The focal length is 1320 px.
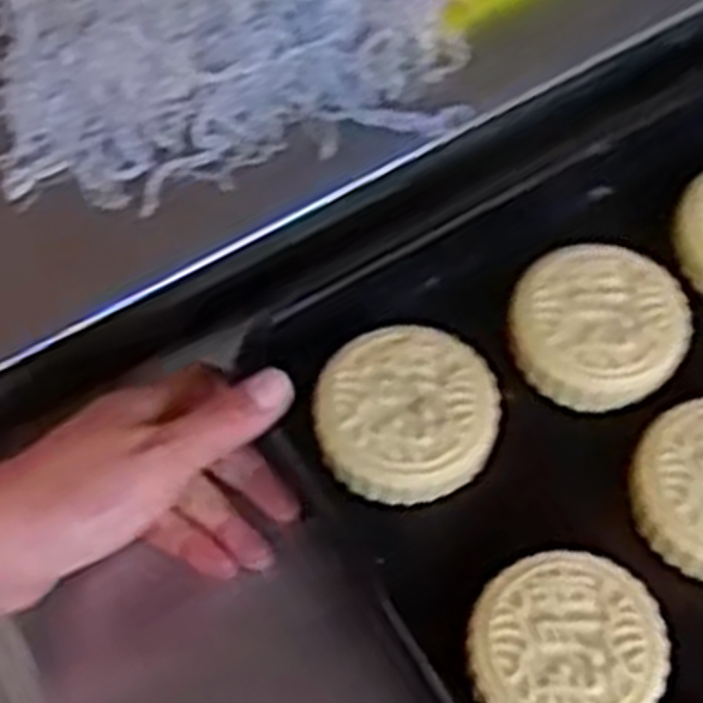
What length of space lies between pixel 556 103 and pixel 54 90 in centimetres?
22.9

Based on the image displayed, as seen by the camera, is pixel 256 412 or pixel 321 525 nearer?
pixel 256 412

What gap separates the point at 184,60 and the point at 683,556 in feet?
0.966

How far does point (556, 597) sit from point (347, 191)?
196 millimetres

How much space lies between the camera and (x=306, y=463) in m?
0.545

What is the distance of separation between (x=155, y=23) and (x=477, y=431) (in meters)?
0.227

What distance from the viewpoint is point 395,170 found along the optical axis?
58.4 cm

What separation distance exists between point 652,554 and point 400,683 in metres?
0.112

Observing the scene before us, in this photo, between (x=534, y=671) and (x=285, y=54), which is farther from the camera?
(x=285, y=54)

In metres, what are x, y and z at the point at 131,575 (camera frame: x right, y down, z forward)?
(-0.091, 0.092, 0.564)

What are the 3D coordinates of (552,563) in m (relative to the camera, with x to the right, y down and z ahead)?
(0.076, 0.080, 0.504)

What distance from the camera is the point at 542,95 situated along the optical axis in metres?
0.605

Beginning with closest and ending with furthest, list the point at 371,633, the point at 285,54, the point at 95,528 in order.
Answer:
the point at 95,528 → the point at 371,633 → the point at 285,54

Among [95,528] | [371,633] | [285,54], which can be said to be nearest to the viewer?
[95,528]

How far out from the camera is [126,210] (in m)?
0.563

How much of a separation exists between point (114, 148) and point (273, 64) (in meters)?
0.079

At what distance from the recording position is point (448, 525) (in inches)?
21.05

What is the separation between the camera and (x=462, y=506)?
1.765 ft

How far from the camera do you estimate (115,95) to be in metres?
0.577

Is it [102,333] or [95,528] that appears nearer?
[95,528]

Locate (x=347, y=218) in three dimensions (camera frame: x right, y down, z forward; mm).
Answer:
(-2, -60, 592)

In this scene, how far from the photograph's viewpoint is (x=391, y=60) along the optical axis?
1.921ft

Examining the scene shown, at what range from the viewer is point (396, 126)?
0.579 m
